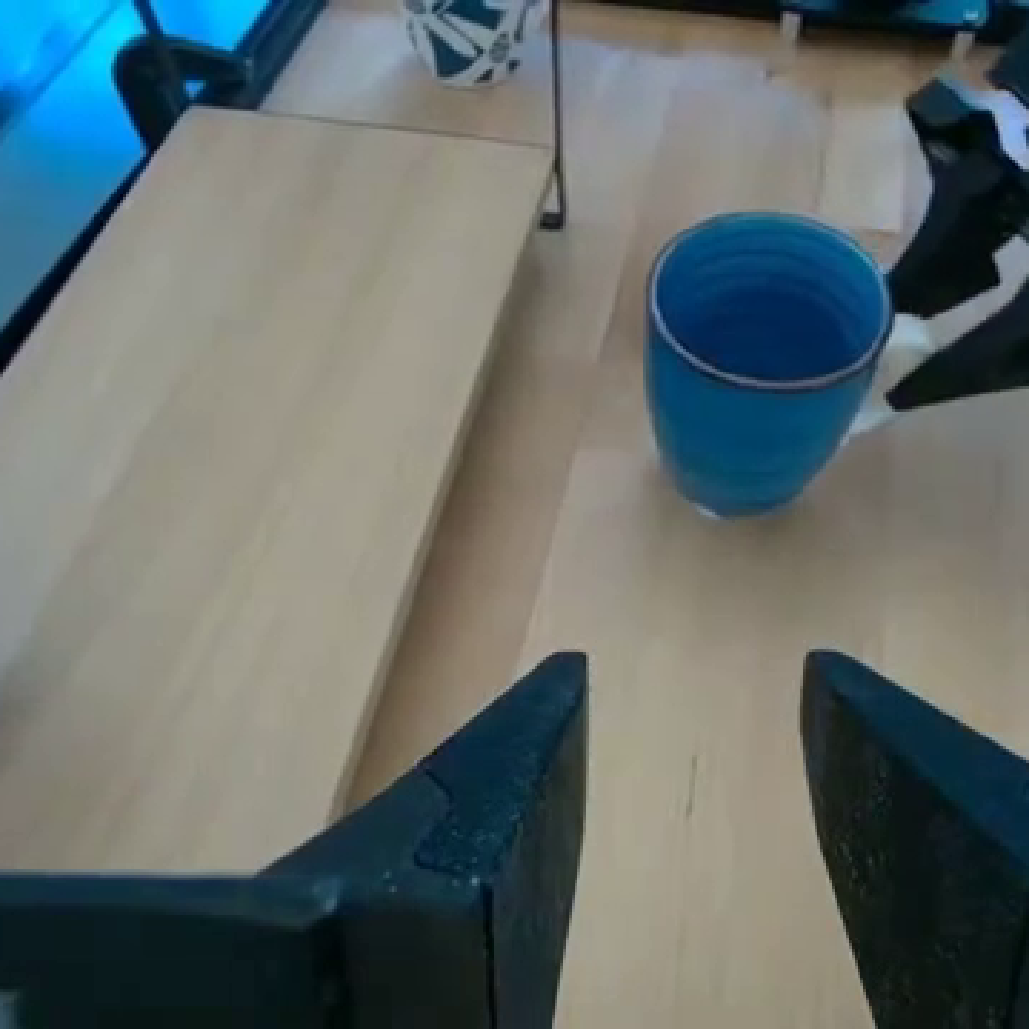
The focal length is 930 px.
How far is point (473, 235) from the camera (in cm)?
42.9
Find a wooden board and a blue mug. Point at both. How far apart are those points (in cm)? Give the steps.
Wooden board: pixel (170, 527), depth ≈ 34.5 cm
Blue mug: pixel (773, 315), depth ≈ 36.7 cm
Difference across the image ≈ 24.4 cm
Depth difference = 36.7 - 34.5 = 2.2 cm
Total distance = sqrt(difference across the image^2 + depth difference^2) = sqrt(24.4^2 + 2.2^2) = 24.5 cm
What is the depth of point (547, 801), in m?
0.075
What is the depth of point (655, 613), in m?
0.377
